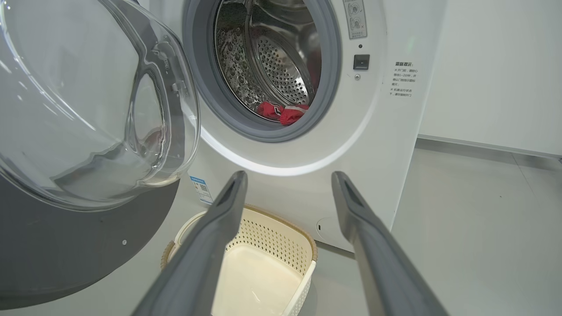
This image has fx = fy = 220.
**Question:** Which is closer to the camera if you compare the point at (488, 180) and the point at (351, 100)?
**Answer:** That would be the point at (351, 100).

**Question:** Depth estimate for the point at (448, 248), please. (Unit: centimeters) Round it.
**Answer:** It's about 55 cm away.

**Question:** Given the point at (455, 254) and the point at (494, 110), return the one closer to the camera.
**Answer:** That would be the point at (455, 254).

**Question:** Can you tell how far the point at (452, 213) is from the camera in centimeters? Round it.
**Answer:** 64 cm.

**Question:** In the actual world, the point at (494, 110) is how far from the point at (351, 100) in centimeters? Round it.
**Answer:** Around 73 cm, point to point.

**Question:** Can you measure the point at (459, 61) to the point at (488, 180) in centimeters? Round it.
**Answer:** Close to 42 cm.

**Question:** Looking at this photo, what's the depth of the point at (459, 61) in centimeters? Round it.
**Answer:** It's roughly 68 cm from the lens.

